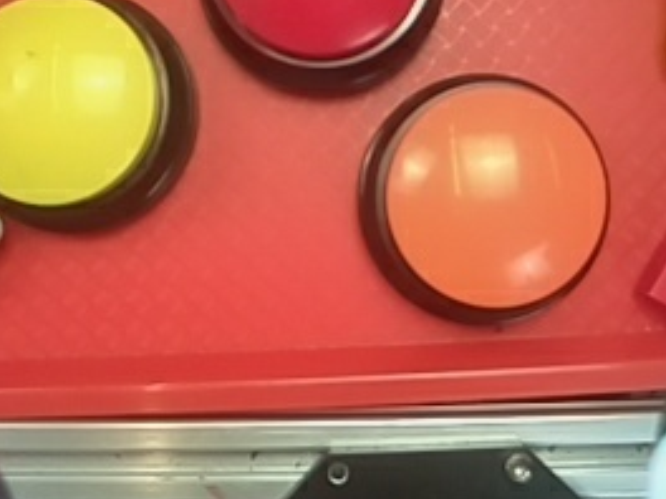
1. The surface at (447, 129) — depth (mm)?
Roughly 274 millimeters from the viewpoint.
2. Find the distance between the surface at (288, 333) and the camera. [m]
I'd say 0.302 meters.
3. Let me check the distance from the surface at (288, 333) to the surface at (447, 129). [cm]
The distance is about 9.2 centimeters.
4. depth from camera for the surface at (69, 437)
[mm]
It's 302 millimeters away.
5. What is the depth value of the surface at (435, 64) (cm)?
29.8 centimeters or so.
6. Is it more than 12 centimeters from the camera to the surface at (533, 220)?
yes
